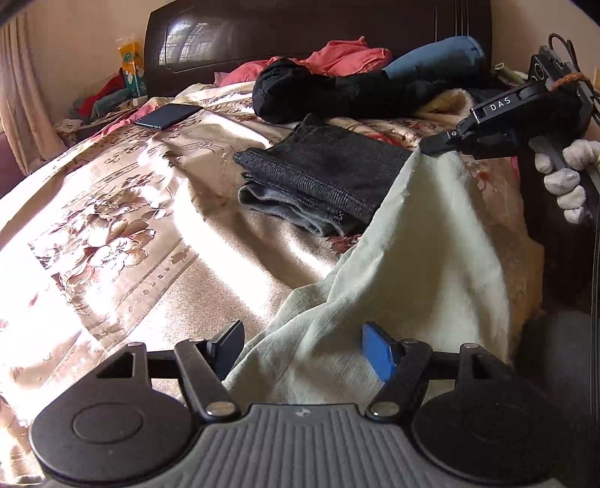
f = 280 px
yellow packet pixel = (131,64)
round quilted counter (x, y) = not in the image
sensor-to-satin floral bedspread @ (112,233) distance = 0.28m
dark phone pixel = (169,116)
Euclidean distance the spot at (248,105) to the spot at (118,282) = 0.55m
